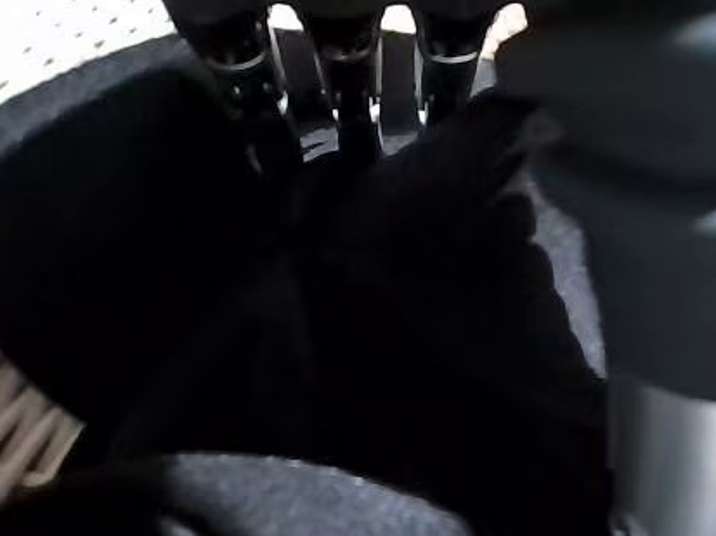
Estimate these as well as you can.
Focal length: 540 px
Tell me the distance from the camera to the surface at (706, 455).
It's roughly 0.07 m from the lens.

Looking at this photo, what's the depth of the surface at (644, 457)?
I'd estimate 0.07 m.

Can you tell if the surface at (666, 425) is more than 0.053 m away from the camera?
Yes

